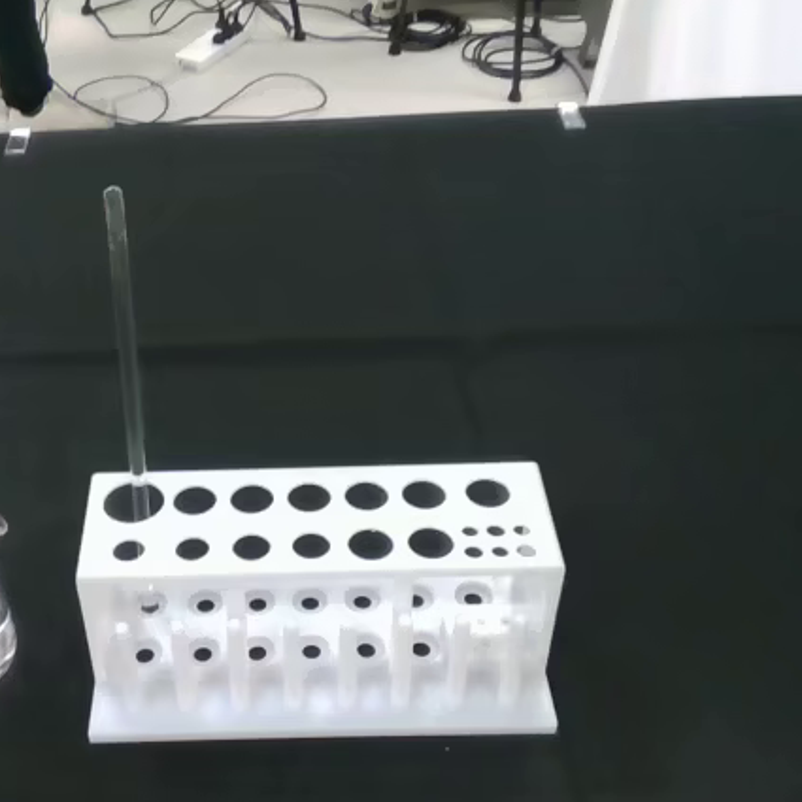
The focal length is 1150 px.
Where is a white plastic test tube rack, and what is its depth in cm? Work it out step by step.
Position in the image: (344, 599)
Opposite edges: (82, 606), (557, 597)
Size in pixels = sqrt((557 - 82)^2 + (606 - 597)^2) = 475 px
True size: about 22.5 cm
Depth = focal length * true size / size in pixels = 1150 * 22.5 / 475 = 54.5 cm
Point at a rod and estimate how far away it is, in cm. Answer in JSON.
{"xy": [114, 197], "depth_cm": 49.6}
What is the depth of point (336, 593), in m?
0.546
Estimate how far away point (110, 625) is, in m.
0.559
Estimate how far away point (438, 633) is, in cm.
56.2
